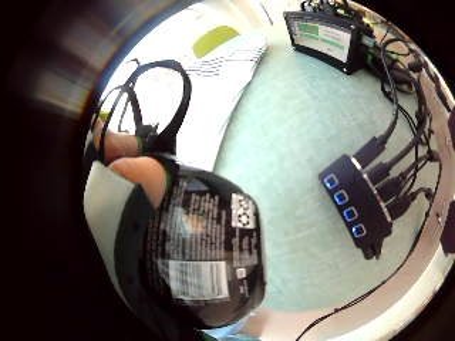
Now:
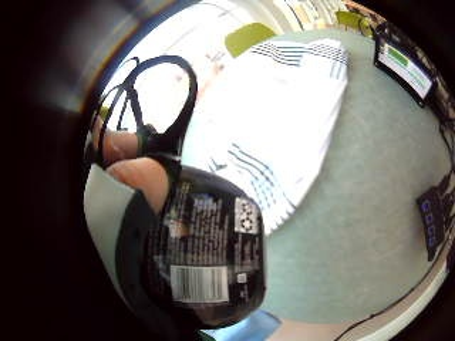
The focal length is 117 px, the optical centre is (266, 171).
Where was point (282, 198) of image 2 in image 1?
hidden
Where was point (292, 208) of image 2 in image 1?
hidden
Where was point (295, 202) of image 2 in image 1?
hidden
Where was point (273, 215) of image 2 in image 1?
hidden
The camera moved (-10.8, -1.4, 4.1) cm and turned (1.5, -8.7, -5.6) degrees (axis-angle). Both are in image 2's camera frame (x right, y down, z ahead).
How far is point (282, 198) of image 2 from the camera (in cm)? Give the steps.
Match in image 1: hidden, so can't triangulate
Estimated depth ≈ 15.2 cm
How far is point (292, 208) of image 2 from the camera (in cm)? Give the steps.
Match in image 1: hidden, so can't triangulate
Estimated depth ≈ 14.8 cm
